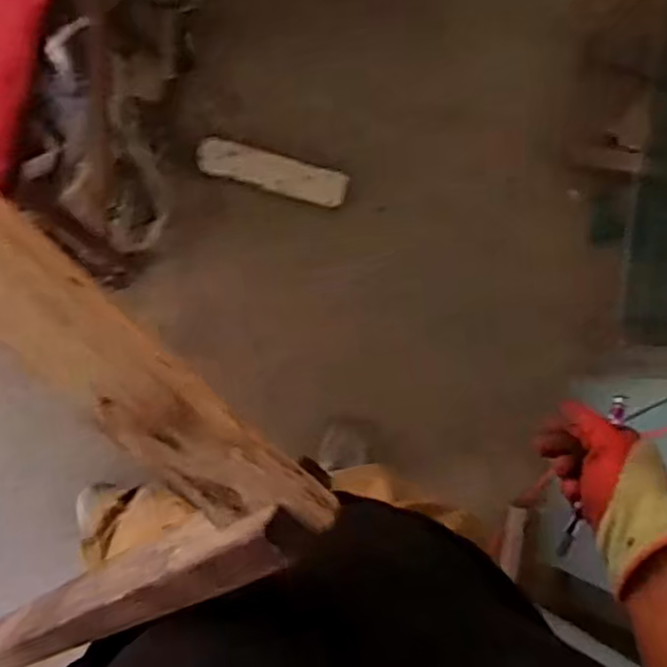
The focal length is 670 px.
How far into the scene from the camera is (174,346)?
161.6cm

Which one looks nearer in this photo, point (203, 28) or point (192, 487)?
point (192, 487)

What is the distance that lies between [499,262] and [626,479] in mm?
1082

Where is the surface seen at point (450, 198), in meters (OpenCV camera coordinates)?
(0.297, -0.345, 1.719)

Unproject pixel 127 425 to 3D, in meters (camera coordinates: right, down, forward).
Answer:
(-0.092, 0.041, 0.302)

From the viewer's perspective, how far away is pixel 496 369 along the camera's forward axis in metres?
1.632

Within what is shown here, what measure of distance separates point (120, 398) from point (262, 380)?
1418mm

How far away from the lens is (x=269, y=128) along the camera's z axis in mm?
1674

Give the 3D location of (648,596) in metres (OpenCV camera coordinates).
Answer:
(0.254, 0.212, 0.543)

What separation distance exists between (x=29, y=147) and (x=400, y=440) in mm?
1072

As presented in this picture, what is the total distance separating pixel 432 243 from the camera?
168.8 cm

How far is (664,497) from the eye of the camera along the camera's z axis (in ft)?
1.921

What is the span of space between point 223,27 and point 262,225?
0.512 meters

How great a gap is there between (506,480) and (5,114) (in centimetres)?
132.3

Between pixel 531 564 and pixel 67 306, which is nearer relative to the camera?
pixel 67 306

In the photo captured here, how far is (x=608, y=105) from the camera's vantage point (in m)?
1.801

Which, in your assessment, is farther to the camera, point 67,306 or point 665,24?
point 665,24

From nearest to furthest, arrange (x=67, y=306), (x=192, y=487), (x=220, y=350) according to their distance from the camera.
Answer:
1. (x=67, y=306)
2. (x=192, y=487)
3. (x=220, y=350)

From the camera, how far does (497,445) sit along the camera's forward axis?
1638 millimetres

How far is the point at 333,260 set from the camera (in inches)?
65.16

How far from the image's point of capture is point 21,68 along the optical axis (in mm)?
726

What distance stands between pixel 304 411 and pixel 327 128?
0.706 meters

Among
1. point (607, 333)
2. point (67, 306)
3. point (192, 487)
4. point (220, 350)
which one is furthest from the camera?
point (220, 350)
